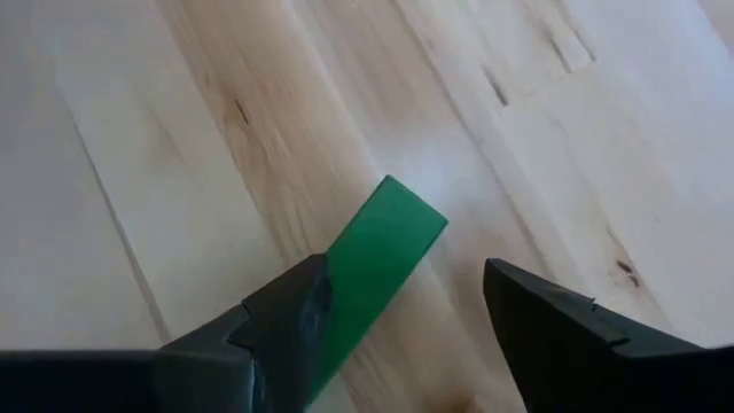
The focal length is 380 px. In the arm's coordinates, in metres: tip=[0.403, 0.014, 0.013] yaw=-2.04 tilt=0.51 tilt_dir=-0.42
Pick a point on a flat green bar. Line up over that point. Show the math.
Flat green bar: at (373, 258)
Spot straight below the gripper: (411, 271)
Gap right in the image ≈ -0.012 m
Gap up in the image ≈ 0.004 m
Image right, in the arm's axes = (cos(yaw), sin(yaw)) = (cos(-2.04), sin(-2.04)) = (-0.452, -0.892)
Image up, in the arm's axes = (-sin(yaw), cos(yaw)) = (0.892, -0.452)
Move = gap right × image right + gap up × image up = -0.012 × (-0.452, -0.892) + 0.004 × (0.892, -0.452) = (0.009, 0.009) m
Goal = tip + move = (0.403, 0.014) + (0.009, 0.009) = (0.412, 0.023) m
Length of the move = √(0.009² + 0.009²) = 0.013 m
Lined up before moving (within 0.02 m)? 0.013 < 0.02, so yes
